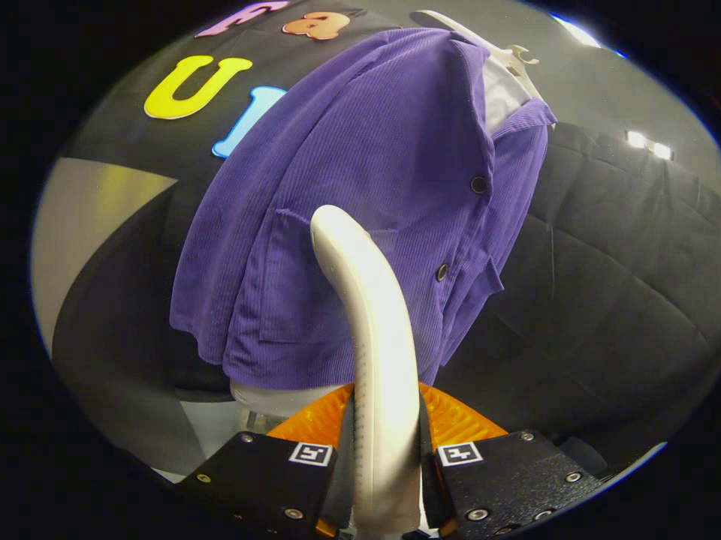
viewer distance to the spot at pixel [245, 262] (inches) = 7.5
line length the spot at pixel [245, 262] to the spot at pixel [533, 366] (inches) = 32.1
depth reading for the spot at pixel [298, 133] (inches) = 6.6
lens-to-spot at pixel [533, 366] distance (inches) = 22.5
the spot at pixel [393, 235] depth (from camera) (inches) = 9.7
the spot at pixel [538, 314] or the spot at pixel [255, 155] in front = spot at pixel [255, 155]
